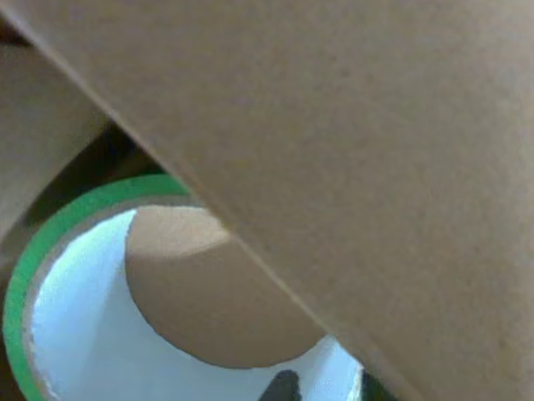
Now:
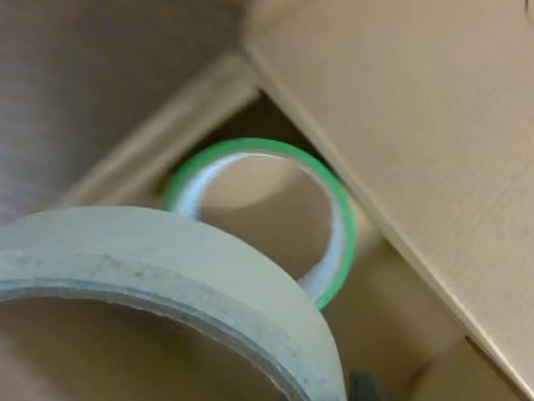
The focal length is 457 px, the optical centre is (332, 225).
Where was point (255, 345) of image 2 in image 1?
moved
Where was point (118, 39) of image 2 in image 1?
out of view
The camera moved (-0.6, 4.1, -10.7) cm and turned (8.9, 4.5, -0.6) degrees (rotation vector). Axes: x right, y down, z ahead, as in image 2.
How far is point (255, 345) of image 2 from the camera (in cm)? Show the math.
Match in image 1: it moved, so can't triangulate
Depth by eye ≈ 6.3 cm
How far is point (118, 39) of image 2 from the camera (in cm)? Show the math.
Match in image 1: out of view, so can't triangulate
Depth by eye ≈ 23.2 cm
